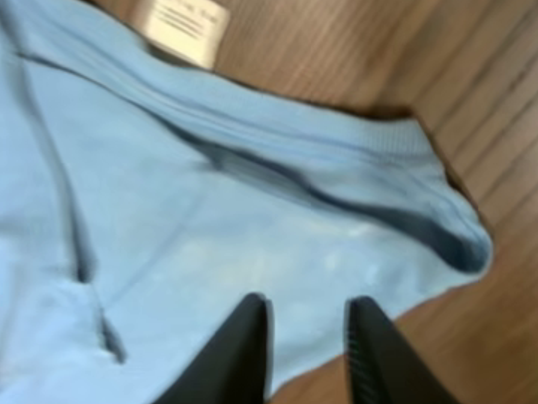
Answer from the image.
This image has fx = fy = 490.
[request] How far away is the cloth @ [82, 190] from the hand's fingertips?
A: 33 centimeters
B: 22 centimeters
C: 10 centimeters
D: 15 centimeters
[reply] D
[request] How far would the fingers have to move in a straight line to touch the white tag?
A: 47 centimeters
B: 11 centimeters
C: 23 centimeters
[reply] B
